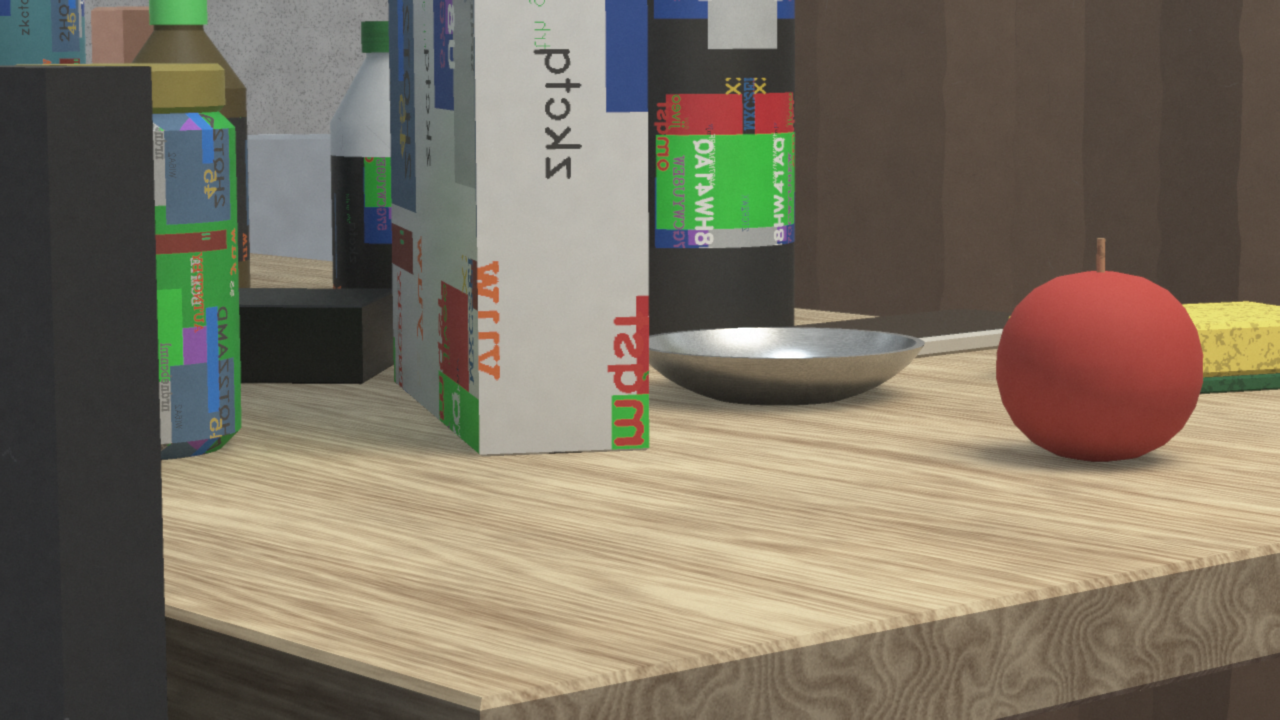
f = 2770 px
Now find how far the bowl at (781,373) is from point (843,151). About 1953 mm apart.
Now find how far point (322,232) is from point (1136,203). About 1007 mm apart.
Now find how far point (665,265) is from point (1054,357). About 390 mm apart.
Now find how far point (389,209) is from point (765,187). About 168 mm apart.
Estimate depth: the bowl at (781,373). Approximately 952 mm.
Tell me the distance from the viewpoint to point (665,265). Its depth is about 1190 mm.
